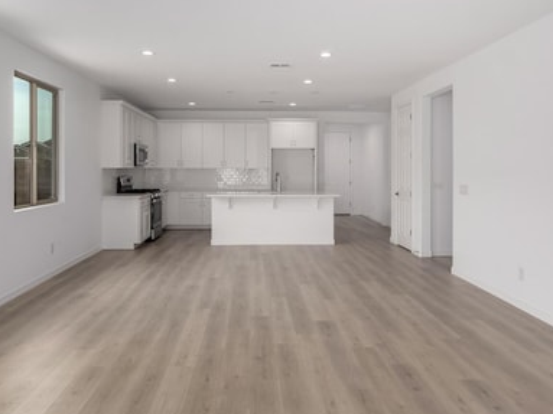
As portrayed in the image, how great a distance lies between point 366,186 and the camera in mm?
11182

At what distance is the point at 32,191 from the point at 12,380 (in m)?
2.69

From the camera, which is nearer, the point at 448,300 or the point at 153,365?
the point at 153,365

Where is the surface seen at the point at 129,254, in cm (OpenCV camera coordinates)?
(-230, 72, 649)

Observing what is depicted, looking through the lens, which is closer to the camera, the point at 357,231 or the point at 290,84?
the point at 290,84

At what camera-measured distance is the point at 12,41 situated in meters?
4.05

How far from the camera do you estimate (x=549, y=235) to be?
12.2 ft

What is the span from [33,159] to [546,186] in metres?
5.33

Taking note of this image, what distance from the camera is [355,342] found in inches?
132

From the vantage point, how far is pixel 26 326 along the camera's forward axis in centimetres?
356

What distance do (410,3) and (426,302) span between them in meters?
2.83

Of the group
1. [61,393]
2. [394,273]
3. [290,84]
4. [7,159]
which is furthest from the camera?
[290,84]

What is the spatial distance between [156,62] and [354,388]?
4.27 metres

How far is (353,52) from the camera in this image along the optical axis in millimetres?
4655

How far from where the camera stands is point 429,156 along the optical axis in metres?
6.22

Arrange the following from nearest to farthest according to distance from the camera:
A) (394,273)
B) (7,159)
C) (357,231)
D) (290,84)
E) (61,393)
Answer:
(61,393) < (7,159) < (394,273) < (290,84) < (357,231)

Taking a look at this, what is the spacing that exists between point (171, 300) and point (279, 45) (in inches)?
115

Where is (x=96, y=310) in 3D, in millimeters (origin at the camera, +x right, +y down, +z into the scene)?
(-1710, 966, 3976)

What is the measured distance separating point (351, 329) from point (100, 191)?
4.86 m

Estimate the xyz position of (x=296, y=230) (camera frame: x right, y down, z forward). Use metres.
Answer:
(0.34, 0.38, 7.37)

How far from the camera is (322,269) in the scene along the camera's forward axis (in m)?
5.71

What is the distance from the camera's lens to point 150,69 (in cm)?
545

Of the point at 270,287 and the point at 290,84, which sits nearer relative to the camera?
the point at 270,287
